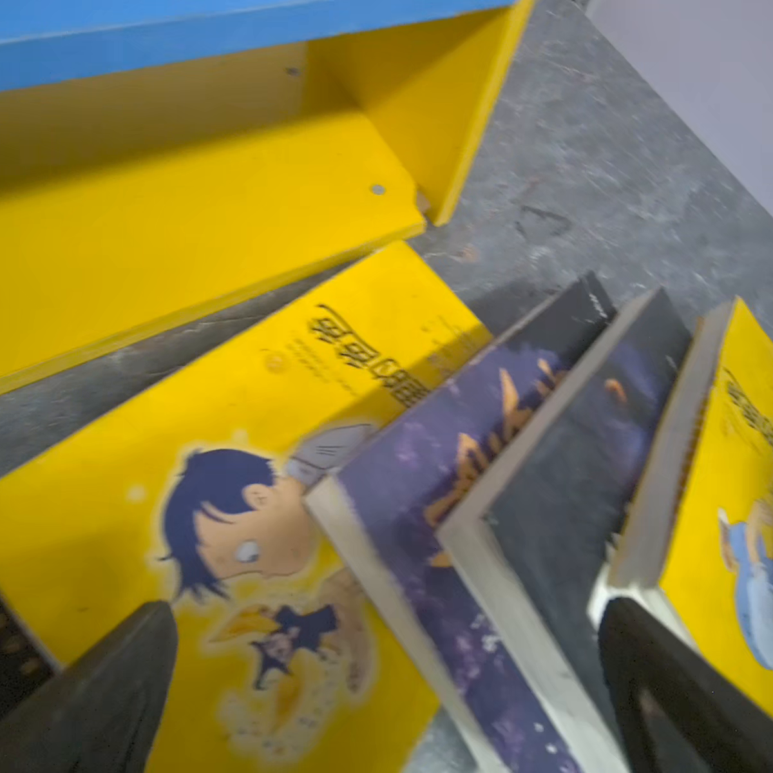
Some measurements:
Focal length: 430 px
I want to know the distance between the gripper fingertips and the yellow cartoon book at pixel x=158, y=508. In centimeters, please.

That's about 8.8 centimeters.

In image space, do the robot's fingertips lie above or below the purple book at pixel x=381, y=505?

The robot's fingertips appear below the purple book at pixel x=381, y=505 in the camera image.

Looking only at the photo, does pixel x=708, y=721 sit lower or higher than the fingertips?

In the photo, pixel x=708, y=721 appears lower than the fingertips.

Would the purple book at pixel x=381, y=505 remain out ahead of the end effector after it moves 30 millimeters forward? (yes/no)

yes

